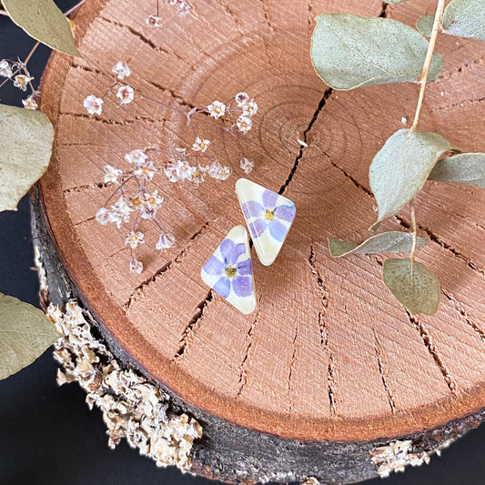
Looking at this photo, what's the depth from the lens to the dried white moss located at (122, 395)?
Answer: 18.5 centimeters
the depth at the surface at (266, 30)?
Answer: 18.5 centimeters
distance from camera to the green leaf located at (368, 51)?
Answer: 15.6 centimeters
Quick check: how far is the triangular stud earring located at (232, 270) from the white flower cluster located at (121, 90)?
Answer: 3.8 centimeters
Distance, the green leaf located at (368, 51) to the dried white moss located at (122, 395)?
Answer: 8.0 centimeters
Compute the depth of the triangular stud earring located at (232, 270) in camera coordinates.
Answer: 16.5 centimeters
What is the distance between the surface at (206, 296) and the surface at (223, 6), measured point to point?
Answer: 5.8 centimeters
